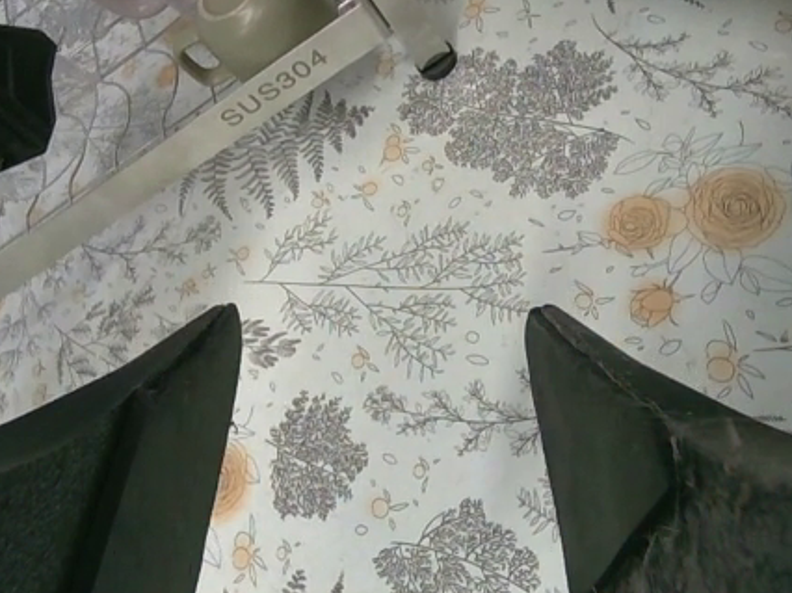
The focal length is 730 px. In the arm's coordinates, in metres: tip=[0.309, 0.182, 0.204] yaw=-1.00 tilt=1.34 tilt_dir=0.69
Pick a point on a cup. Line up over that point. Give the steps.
Cup: at (259, 10)
Where the gripper would land: (598, 449)
Error right in the picture: about -0.114 m
Error up in the picture: about 0.199 m
Picture right, in the arm's axes = (cos(yaw), sin(yaw)) = (cos(-1.00), sin(-1.00)) = (0.540, -0.841)
Picture up, in the arm's axes = (-sin(yaw), cos(yaw)) = (0.841, 0.540)
Move = error right * picture right + error up * picture up = -0.114 * (0.540, -0.841) + 0.199 * (0.841, 0.540) = (0.106, 0.203) m
Goal = tip + move = (0.309, 0.182) + (0.106, 0.203) = (0.415, 0.385) m
Length of the move = sqrt(0.106^2 + 0.203^2) = 0.229 m
Lined up already (within 0.02 m)? 0.229 >= 0.02, so no
